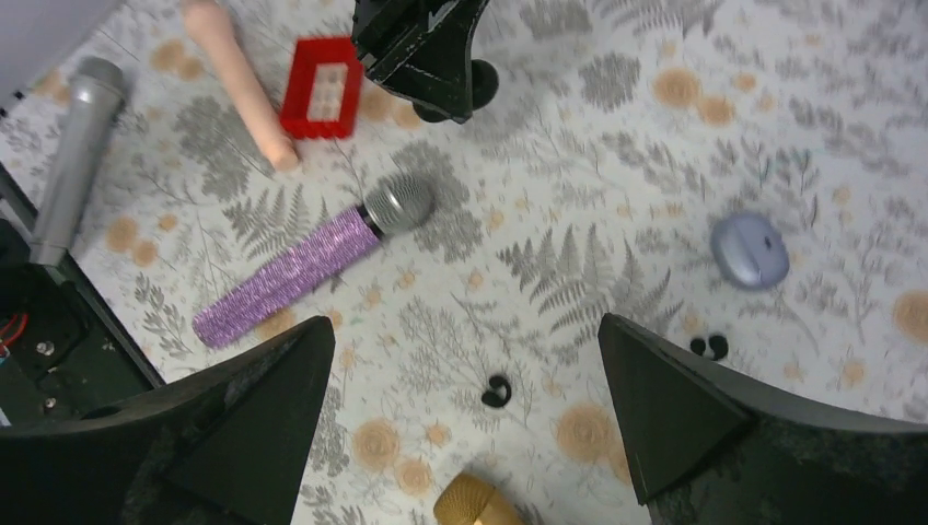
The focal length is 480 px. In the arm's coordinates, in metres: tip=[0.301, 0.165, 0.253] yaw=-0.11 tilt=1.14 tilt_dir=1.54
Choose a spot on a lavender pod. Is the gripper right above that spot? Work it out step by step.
Lavender pod: at (751, 249)
Where the gripper would land: (523, 368)
Error right in the image ≈ 0.178 m
Error up in the image ≈ 0.083 m
Image right, in the arm's axes = (cos(yaw), sin(yaw)) = (cos(-0.11), sin(-0.11)) = (0.994, -0.110)
Image up, in the arm's axes = (-sin(yaw), cos(yaw)) = (0.110, 0.994)
Move = error right × image right + error up × image up = 0.178 × (0.994, -0.110) + 0.083 × (0.110, 0.994) = (0.186, 0.063) m
Goal = tip + move = (0.301, 0.165) + (0.186, 0.063) = (0.487, 0.228) m
Length of the move = √(0.186² + 0.063²) = 0.196 m
Lined up (within 0.02 m)? 0.196 ≥ 0.02, so no
